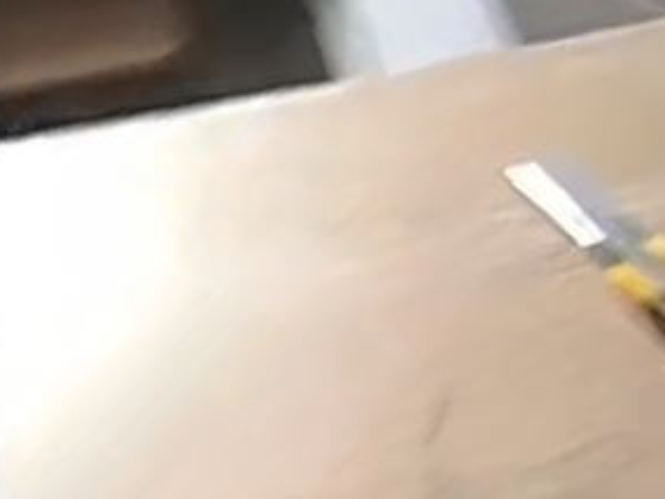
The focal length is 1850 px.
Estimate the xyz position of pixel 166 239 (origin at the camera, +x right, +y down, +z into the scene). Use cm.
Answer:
(-7.1, -0.5, 79.9)

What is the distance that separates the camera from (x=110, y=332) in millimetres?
774

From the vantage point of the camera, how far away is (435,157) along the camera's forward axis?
82.6cm

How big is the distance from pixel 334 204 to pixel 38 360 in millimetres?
145

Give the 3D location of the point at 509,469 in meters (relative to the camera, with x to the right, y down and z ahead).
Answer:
(0.071, 0.088, 0.750)

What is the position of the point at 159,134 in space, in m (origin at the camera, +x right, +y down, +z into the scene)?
(-0.079, -0.053, 0.850)

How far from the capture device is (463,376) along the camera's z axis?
0.76 m

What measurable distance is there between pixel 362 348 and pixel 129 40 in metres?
1.24

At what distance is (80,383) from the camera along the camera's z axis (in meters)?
0.76

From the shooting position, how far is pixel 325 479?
754 mm

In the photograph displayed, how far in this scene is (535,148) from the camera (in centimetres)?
83.4

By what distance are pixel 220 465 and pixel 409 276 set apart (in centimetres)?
11.4

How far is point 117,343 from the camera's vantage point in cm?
77.0

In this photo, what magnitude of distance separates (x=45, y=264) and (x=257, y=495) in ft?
0.46

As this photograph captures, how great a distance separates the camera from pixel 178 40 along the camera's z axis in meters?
1.93

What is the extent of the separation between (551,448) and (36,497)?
8.16 inches

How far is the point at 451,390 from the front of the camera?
76.1 centimetres

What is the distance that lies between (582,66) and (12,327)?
283 millimetres
